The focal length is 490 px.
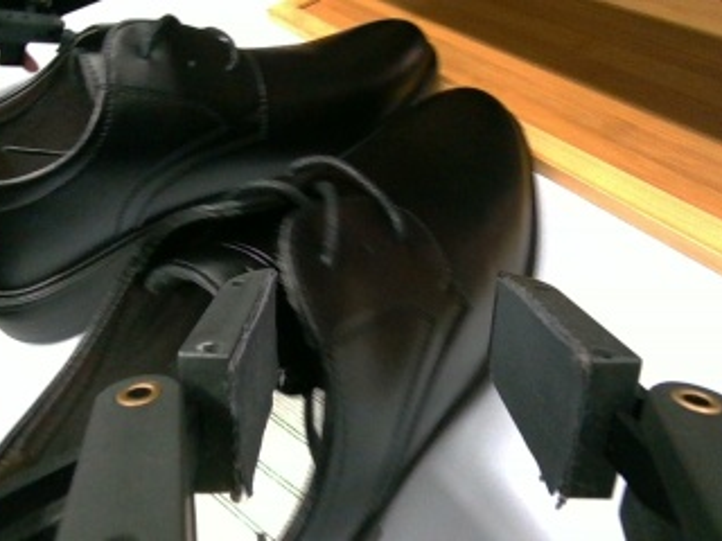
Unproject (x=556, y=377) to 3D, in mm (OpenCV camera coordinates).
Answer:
(30, 17, 78)

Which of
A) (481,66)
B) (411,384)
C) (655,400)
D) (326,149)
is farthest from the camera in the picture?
(481,66)

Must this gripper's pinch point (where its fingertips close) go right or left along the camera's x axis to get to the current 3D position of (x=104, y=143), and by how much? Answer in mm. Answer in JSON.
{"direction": "left", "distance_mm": 105}

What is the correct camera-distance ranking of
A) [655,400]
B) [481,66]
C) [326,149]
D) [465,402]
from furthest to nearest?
[481,66] > [326,149] > [465,402] > [655,400]

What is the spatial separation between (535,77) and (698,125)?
3.73 inches

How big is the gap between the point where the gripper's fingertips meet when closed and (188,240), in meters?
0.054

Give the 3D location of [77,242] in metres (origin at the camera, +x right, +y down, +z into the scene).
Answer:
(-0.125, -0.012, 0.209)

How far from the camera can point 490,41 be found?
1.148 feet

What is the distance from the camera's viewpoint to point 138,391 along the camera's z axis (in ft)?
0.219

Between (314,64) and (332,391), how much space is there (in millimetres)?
194

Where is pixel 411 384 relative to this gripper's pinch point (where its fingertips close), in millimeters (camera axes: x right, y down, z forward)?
(12, 27, 32)

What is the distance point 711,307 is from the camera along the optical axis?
0.688 feet

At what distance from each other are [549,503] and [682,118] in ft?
0.741

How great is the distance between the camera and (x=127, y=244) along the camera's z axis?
0.733 feet

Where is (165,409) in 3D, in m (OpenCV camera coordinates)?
(-0.025, 0.018, 0.062)

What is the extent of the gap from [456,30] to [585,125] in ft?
0.447

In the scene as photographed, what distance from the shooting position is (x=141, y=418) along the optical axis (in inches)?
2.40

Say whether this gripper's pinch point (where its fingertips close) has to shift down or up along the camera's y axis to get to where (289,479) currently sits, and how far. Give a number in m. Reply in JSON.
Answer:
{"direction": "down", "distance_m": 0.073}

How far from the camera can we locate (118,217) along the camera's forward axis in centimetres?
21.2

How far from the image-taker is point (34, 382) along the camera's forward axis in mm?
227

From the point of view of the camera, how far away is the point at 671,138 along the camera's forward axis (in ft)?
0.886

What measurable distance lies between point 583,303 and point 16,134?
257mm

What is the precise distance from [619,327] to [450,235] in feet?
0.296

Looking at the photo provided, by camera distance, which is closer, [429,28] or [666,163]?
[666,163]

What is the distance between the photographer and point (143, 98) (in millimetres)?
193

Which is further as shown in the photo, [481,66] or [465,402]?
[481,66]

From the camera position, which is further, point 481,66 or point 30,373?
point 481,66
